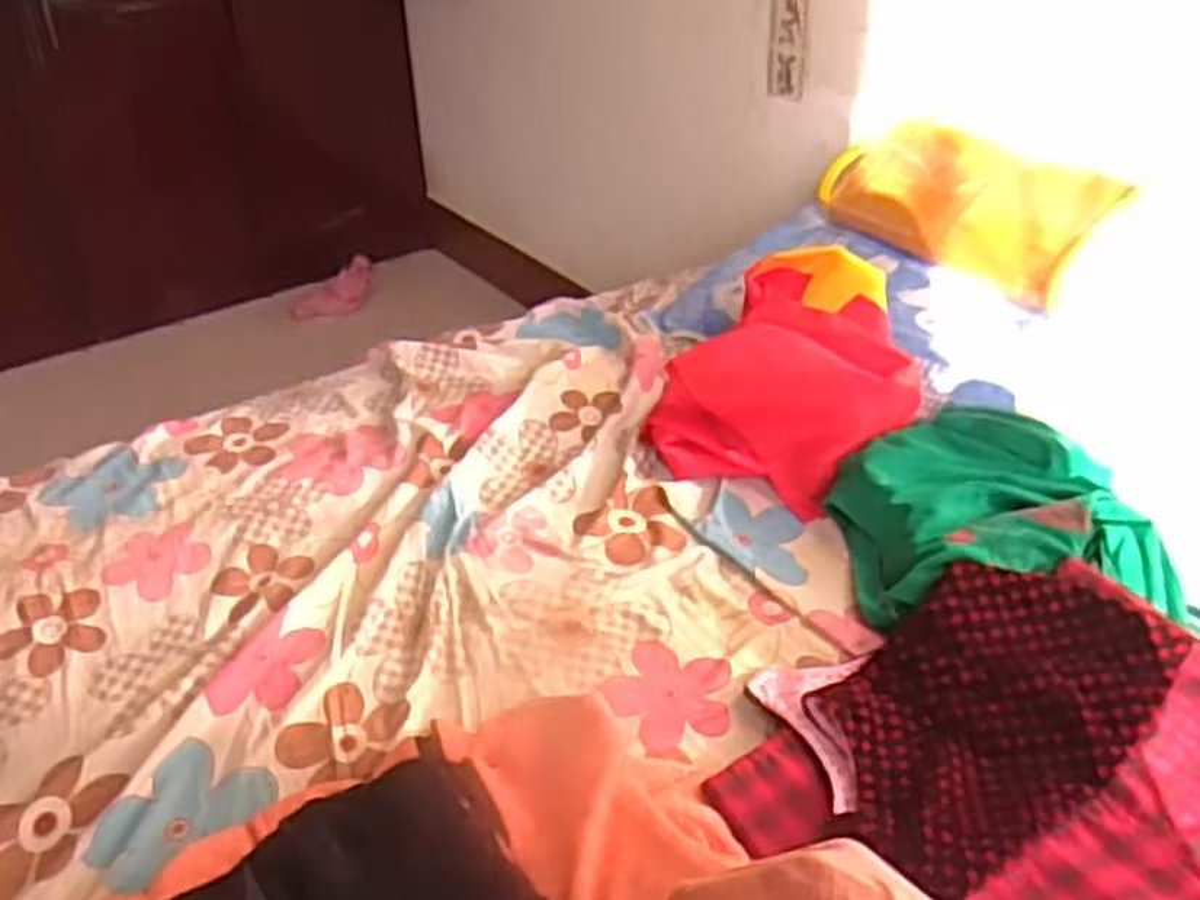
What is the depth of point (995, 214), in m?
1.119
